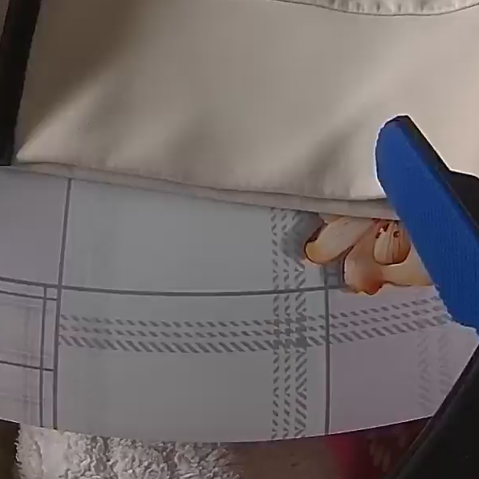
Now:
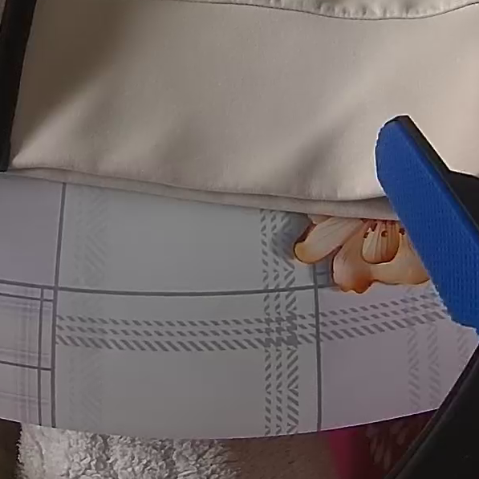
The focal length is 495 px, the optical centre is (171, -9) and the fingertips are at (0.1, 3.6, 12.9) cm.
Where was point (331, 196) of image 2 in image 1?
[344, 196]
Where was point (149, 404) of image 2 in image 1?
[154, 406]
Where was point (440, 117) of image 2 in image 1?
[455, 117]
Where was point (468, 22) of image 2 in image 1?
out of view
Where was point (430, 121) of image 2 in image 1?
[443, 121]
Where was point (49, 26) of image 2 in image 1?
[57, 16]
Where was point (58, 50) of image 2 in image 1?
[67, 42]
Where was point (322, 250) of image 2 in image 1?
[333, 251]
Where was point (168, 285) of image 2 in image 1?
[176, 285]
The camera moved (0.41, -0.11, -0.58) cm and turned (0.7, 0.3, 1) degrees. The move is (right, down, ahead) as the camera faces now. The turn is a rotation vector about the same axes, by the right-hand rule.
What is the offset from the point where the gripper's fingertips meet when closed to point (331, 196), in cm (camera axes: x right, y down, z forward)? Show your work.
Match in image 1: (344, 196)
Lens distortion: too large to triangulate
Estimated depth ~ 17.6 cm
Right of the camera ~ 6.3 cm
Down from the camera ~ 8.1 cm
Offset = (right, down, depth) - fingertips = (6.3, 8.1, 17.6) - (0.1, 3.6, 12.9) = (6.2, 4.5, 4.7) cm
Between the fingers? no
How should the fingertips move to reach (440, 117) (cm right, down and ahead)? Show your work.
Match in image 1: (455, 117)
Lens distortion: too large to triangulate
Estimated depth ~ 17.8 cm
Right of the camera ~ 11.1 cm
Down from the camera ~ 5.2 cm
Offset = (right, down, depth) - fingertips = (11.1, 5.2, 17.8) - (0.1, 3.6, 12.9) = (11.0, 1.6, 4.9) cm
Between the fingers? no
